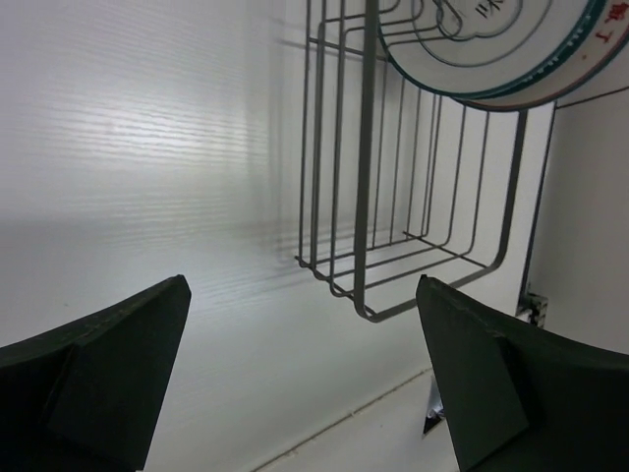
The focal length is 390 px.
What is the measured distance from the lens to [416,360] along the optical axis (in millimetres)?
576

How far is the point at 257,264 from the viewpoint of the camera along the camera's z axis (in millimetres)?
348

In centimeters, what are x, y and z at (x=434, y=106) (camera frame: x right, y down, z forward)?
(14.6, -16.2, 48.0)

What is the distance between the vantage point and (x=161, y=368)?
12.2 cm

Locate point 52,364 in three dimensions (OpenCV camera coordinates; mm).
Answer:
(-50, 24, 72)

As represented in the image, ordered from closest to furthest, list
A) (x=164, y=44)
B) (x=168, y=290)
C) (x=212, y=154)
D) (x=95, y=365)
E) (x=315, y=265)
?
(x=95, y=365), (x=168, y=290), (x=164, y=44), (x=212, y=154), (x=315, y=265)

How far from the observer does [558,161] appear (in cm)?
94.8

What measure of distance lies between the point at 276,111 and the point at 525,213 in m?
0.619

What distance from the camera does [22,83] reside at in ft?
0.699

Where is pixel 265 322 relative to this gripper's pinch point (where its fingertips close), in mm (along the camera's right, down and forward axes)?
(-43, 63, 218)

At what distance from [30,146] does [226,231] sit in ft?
0.466

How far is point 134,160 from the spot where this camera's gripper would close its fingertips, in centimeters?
17.6

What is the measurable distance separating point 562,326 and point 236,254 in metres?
0.959

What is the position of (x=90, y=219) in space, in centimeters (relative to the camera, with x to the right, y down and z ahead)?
(-14.9, -1.1, 25.0)

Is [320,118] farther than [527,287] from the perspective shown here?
No

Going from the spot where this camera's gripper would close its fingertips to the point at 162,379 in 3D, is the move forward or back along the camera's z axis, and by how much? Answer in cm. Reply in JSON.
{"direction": "back", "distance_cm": 2.6}

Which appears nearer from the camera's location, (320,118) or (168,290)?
(168,290)

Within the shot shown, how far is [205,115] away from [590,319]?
1.010 meters

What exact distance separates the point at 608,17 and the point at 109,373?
1.421 feet

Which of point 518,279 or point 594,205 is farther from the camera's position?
point 594,205

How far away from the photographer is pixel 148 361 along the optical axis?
11.3 centimetres

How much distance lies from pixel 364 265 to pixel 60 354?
0.218 metres

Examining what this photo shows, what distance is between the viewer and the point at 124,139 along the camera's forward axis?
0.830ft

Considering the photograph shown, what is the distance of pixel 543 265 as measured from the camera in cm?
99.4

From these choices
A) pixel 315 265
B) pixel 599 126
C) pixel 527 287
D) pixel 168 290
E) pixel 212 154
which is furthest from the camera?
pixel 527 287

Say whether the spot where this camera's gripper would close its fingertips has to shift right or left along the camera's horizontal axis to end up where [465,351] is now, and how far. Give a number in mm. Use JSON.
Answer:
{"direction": "right", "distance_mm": 46}

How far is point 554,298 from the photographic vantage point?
0.975 meters
